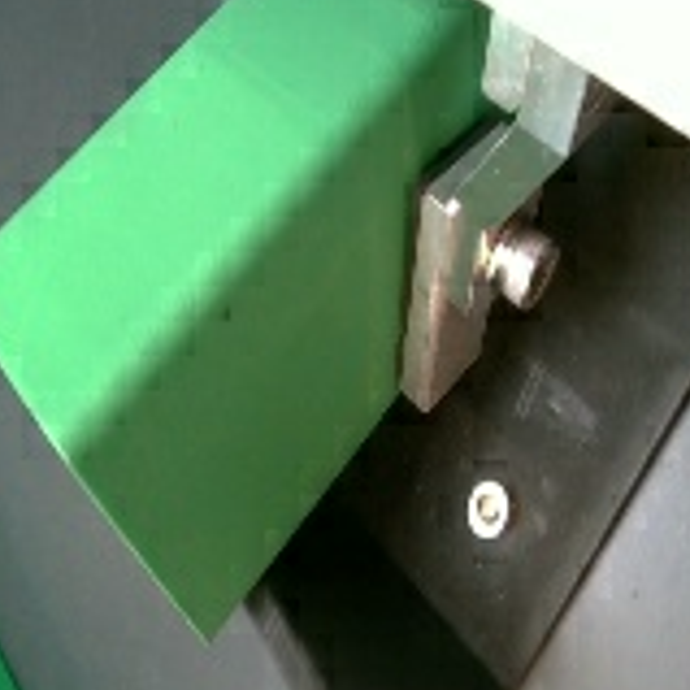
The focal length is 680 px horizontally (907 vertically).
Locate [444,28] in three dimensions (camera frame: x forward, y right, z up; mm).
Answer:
(111, 16, 37)

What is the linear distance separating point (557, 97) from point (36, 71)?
0.791 feet

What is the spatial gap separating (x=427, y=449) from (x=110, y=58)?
0.556ft

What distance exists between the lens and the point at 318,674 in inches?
4.79

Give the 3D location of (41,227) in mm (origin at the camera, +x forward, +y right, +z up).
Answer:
(104, -47, 13)

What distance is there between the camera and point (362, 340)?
0.13 metres

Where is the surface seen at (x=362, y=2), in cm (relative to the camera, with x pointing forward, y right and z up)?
(11.3, 0.3, 4.1)

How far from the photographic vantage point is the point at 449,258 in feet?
0.39

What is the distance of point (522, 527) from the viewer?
0.16 meters

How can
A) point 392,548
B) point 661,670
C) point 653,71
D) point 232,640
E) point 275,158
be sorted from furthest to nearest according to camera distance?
point 232,640 → point 392,548 → point 661,670 → point 275,158 → point 653,71

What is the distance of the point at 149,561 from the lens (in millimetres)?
107

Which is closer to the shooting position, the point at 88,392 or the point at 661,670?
the point at 88,392

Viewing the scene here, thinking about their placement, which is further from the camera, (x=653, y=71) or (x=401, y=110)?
(x=401, y=110)

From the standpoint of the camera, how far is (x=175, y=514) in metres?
0.11

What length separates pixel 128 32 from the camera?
9.95 inches

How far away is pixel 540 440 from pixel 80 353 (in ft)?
0.35

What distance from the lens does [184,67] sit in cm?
11.3

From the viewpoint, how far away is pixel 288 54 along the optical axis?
0.11m

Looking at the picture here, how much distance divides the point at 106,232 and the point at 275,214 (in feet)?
0.08

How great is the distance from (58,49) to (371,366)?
8.09 inches

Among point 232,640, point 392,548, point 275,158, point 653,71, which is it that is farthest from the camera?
point 232,640

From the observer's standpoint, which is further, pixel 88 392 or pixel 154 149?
pixel 154 149

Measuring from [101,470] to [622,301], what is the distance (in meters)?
0.11
